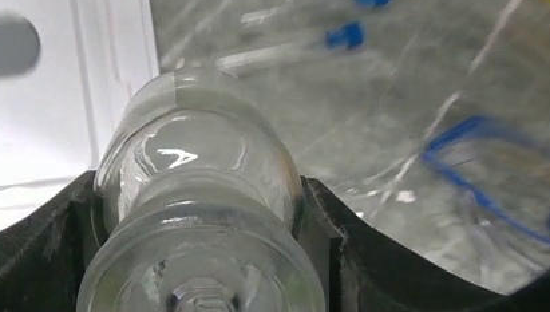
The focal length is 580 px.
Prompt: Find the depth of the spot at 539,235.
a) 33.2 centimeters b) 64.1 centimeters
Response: a

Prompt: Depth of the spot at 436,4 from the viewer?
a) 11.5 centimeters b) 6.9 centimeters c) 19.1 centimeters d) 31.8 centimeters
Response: d

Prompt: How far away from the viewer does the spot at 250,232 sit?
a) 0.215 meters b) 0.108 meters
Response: b

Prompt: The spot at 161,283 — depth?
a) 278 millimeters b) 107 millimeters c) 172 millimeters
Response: b

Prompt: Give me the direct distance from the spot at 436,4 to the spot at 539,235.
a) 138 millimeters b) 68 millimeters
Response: a

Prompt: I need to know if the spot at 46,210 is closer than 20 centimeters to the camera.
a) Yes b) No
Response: a

